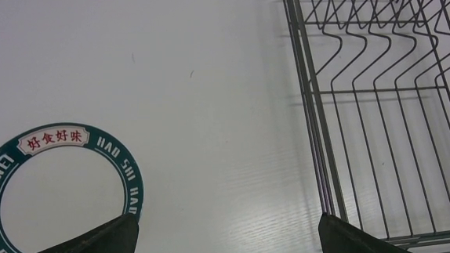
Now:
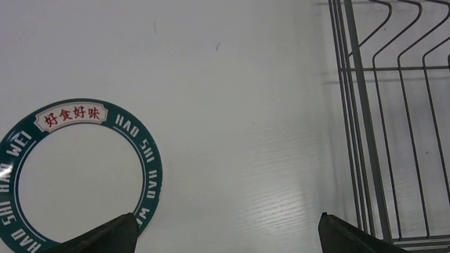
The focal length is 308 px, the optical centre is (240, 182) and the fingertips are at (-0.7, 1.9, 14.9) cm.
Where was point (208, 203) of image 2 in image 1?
[188, 217]
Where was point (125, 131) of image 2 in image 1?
[107, 152]
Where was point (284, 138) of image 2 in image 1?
[255, 154]
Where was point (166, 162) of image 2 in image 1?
[146, 180]
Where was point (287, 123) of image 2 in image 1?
[257, 141]
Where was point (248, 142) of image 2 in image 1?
[223, 159]
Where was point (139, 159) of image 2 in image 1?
[120, 177]
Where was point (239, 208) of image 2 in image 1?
[216, 220]
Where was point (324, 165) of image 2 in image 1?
[293, 178]
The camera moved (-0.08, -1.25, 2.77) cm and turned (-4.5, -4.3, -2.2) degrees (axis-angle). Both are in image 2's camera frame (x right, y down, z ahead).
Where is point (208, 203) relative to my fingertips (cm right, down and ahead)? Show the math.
Same point in image 1: (188, 217)
Lens distortion: small
Without the rotation = (188, 217) rotated by (4.5, 4.3, 2.2) degrees = (211, 191)
Disparity in y = 191 − 203 = -12 px
Pixels from centre = 191 − 182 = 9 px
Depth = (focal length × move down − pixels from centre × move ahead) / disparity = (308 × (-1.25) − 9 × 2.77) / (-12) = (-385 − 24.93) / (-12) = -409.93 / (-12) = 34.2 cm
Right of the camera = (x − centre x) × depth / focal length = (208 − 240) × 34.2 / 308 = -3.6 cm
Down from the camera = (y − centre y) × depth / focal length = (203 − 182) × 34.2 / 308 = 2.3 cm
Offset = (right, down, depth) − fingertips = (-3.6, 2.3, 34.2) − (-0.7, 1.9, 14.9) = (-2.9, 0.4, 19.3) cm
Between the fingers? no
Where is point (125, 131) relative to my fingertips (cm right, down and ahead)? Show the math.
Same point in image 1: (107, 152)
Lens distortion: small
Without the rotation = (107, 152) rotated by (4.5, 4.3, 2.2) degrees = (134, 124)
Disparity in x = 134 − 125 = 9 px, too small to triangulate
Depth ≈ 34.5 cm
Right of the camera = (x − centre x) × depth / focal length = (125 − 240) × 34.5 / 308 = -12.9 cm
Down from the camera = (y − centre y) × depth / focal length = (131 − 182) × 34.5 / 308 = -5.7 cm
Offset = (right, down, depth) − fingertips = (-12.9, -5.7, 34.5) − (-0.7, 1.9, 14.9) = (-12.2, -7.6, 19.6) cm
Between the fingers? no
